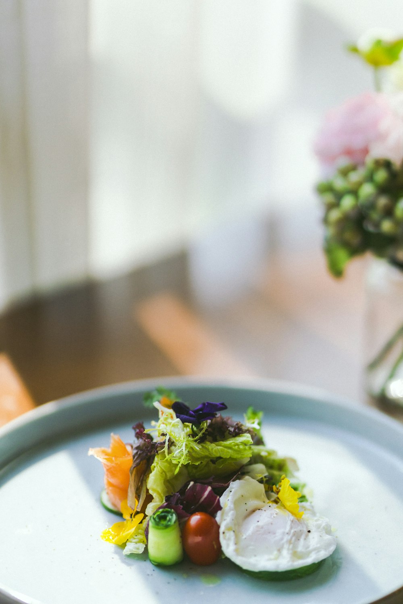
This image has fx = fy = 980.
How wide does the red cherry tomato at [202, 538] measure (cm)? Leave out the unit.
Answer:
2.2
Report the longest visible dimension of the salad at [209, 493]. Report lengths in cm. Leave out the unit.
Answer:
16.0
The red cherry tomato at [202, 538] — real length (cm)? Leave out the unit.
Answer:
3.2
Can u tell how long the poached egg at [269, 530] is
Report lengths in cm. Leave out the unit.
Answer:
7.0
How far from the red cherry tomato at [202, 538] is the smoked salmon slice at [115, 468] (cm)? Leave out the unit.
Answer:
8.2
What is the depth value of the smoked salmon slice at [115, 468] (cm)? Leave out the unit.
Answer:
62.3
